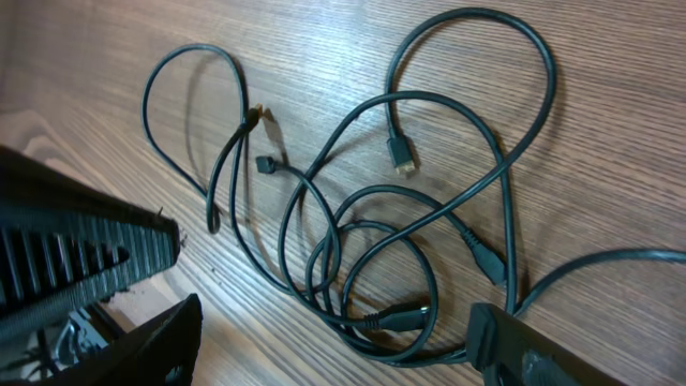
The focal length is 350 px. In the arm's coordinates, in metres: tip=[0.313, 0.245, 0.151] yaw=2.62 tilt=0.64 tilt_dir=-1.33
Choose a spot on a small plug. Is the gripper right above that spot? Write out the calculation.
Small plug: at (403, 316)
Going straight down, the gripper lands at: (448, 248)
Offset right in the picture ≈ -0.026 m
Offset up in the picture ≈ -0.046 m
Picture right, in the arm's axes = (cos(yaw), sin(yaw)) = (cos(2.62), sin(2.62)) = (-0.867, 0.498)
Picture up, in the arm's axes = (-sin(yaw), cos(yaw)) = (-0.498, -0.867)
Move = offset right × picture right + offset up × picture up = -0.026 × (-0.867, 0.498) + (-0.046) × (-0.498, -0.867) = (0.045, 0.027) m
Target = tip + move = (0.313, 0.245) + (0.045, 0.027) = (0.358, 0.272) m
Length of the move = √(0.045² + 0.027²) = 0.052 m
Lined up (within 0.02 m)? 0.052 ≥ 0.02, so no
